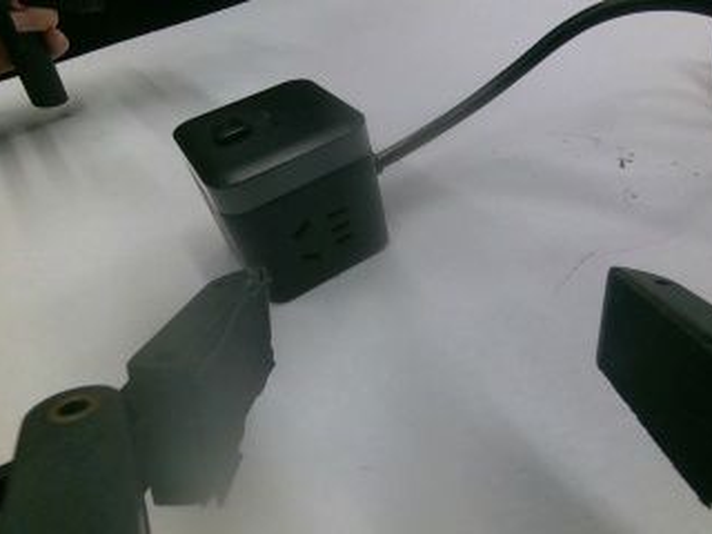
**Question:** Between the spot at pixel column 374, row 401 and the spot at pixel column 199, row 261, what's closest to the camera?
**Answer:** the spot at pixel column 374, row 401

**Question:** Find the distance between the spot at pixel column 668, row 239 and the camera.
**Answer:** 0.175 meters

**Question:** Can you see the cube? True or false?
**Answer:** true

